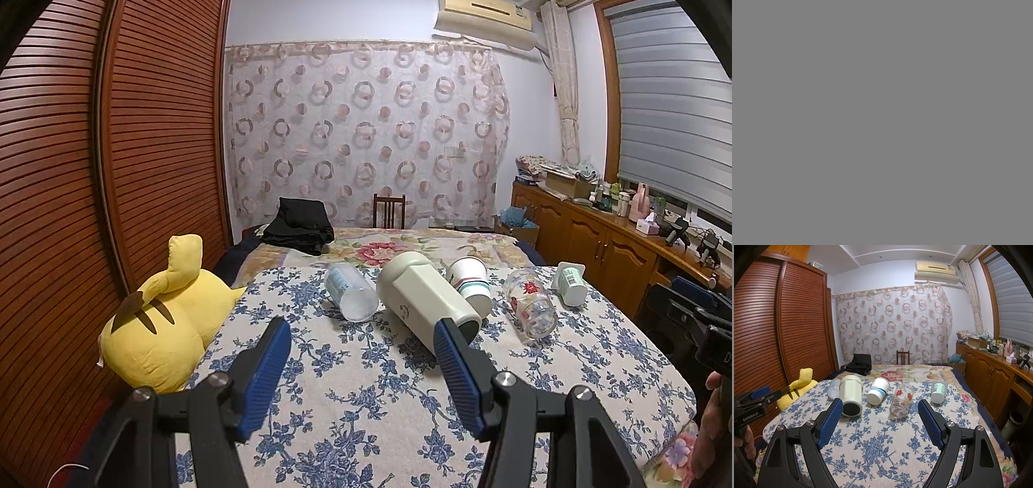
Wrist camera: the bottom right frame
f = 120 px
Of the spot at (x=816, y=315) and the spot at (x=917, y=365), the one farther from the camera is the spot at (x=917, y=365).
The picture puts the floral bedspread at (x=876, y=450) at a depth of 21.0 cm.
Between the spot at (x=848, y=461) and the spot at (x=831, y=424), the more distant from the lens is the spot at (x=848, y=461).
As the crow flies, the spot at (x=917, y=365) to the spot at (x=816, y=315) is 143.4 cm.
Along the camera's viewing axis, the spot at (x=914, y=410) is 33.2 cm out.
